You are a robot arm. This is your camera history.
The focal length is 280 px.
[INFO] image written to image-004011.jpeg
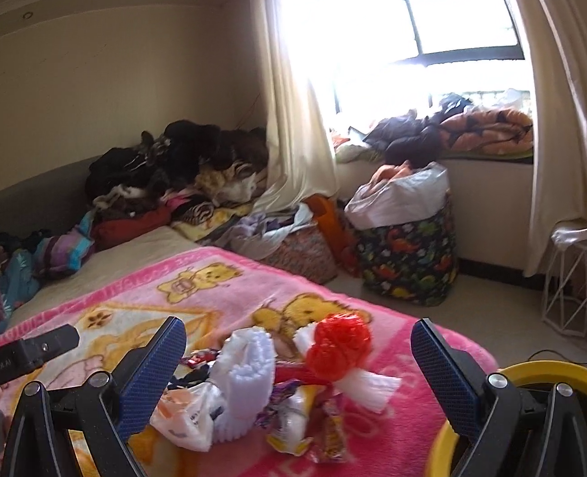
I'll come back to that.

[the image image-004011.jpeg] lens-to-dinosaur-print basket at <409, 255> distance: 1.13 m
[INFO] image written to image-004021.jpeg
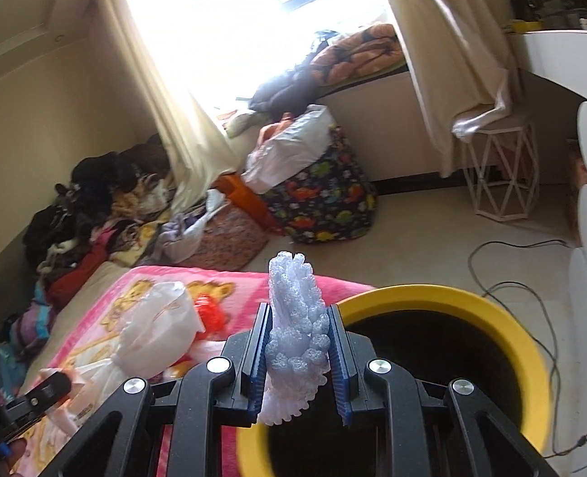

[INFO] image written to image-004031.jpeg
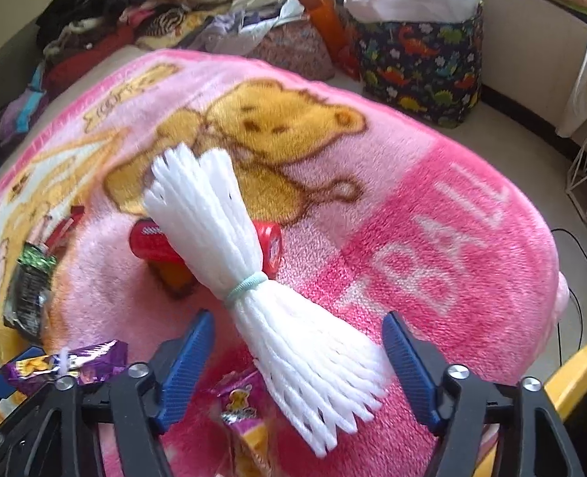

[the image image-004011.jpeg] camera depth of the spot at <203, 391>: 0.24 m
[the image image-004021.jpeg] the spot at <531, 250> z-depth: 0.74 m
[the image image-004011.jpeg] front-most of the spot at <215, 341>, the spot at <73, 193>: the spot at <215, 341>
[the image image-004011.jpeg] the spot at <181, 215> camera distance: 1.70 m
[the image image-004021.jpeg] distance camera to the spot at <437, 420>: 0.06 m
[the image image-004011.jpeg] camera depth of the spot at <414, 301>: 1.22 m
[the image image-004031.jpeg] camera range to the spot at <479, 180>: 0.16 m
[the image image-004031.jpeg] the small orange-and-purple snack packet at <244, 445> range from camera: 0.09 m
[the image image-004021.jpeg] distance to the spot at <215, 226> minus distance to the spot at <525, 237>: 0.72 m
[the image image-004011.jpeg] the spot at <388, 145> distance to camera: 1.52 m
